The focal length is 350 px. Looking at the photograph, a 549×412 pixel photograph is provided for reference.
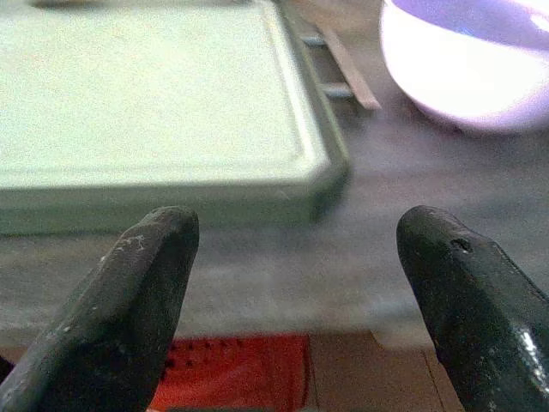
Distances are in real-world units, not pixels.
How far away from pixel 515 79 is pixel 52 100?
235mm

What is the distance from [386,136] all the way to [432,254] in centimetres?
14.0

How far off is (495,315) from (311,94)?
16.4 centimetres

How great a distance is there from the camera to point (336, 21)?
337mm

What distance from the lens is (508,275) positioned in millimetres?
65

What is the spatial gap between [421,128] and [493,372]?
181 mm

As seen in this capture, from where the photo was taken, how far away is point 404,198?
0.17 m

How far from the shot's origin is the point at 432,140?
0.679ft

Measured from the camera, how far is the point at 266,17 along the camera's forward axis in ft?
0.96

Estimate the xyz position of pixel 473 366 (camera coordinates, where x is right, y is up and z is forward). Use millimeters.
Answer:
(37, -30, 65)

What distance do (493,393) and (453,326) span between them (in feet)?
0.04

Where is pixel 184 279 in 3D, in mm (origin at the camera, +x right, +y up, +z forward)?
(-24, -19, 88)

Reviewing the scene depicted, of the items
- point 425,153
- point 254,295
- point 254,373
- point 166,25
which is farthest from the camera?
point 254,373

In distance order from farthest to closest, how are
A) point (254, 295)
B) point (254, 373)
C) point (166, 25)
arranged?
point (254, 373) > point (166, 25) > point (254, 295)

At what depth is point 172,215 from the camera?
3.51 inches

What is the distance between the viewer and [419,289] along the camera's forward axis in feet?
0.28

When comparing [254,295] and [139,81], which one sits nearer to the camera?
[254,295]

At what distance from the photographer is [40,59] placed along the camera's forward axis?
0.706 feet

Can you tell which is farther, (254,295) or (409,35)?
(409,35)

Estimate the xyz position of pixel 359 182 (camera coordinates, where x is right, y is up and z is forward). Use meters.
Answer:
(0.042, 0.012, 0.177)

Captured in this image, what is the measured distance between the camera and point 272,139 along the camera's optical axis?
166 mm

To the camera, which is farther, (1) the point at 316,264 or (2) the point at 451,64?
(2) the point at 451,64

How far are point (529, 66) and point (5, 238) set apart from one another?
0.24 meters
